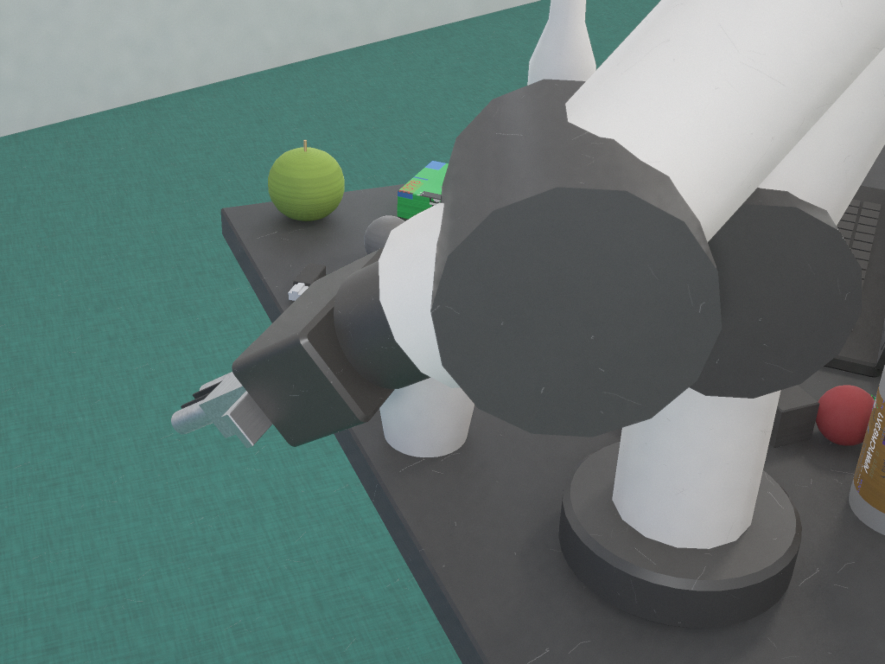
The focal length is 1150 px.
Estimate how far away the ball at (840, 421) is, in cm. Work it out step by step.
Physical span ≈ 3.9 cm
Edges: (835, 442), (850, 386)
Span in the image = √((850 − 835)² + (442 − 386)²) = 58 px
Depth = focal length × physical span / span in the image = 1150 × 3.9 / 58 = 77.3 cm
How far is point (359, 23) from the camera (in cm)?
440.8
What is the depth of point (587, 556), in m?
0.642
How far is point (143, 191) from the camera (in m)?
3.224
